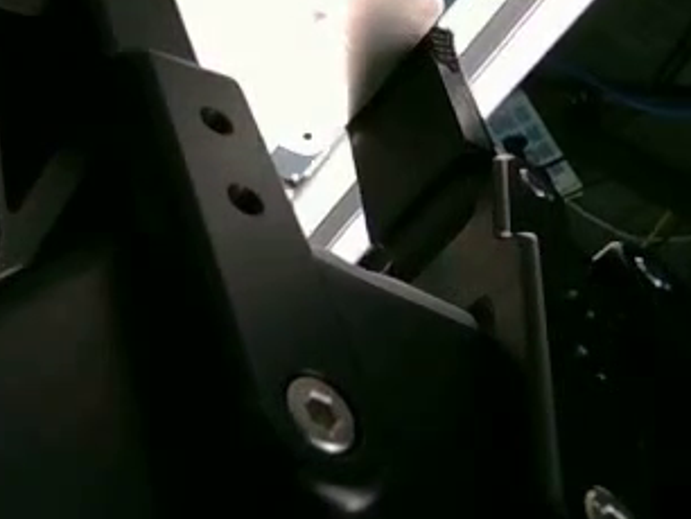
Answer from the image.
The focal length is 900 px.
Operator: Give the depth of the point at (324,488) relative to the camera. Use cm. Round it.
Robot: about 7 cm
Operator: Can you tell me which is farther away, the point at (423,283) or the point at (123,294)?
Robot: the point at (423,283)
Operator: Range to the cpu at (312,3) in cm? Round it.
Robot: about 14 cm
Operator: Give me the depth of the point at (457,310). Use cm. Round it.
Robot: about 11 cm
Operator: Estimate depth: the point at (75,168). Use cm. Round it.
Robot: about 9 cm
Operator: How much distance separates the camera from the point at (351,89) in cm? Round it.
Robot: about 16 cm
Operator: Taking depth into account, what's the distance between the cpu at (312,3) and the point at (75,168) in cm? Round it.
Robot: about 6 cm
Operator: Say the depth of the point at (536,154). Use cm. Round it.
Robot: about 135 cm
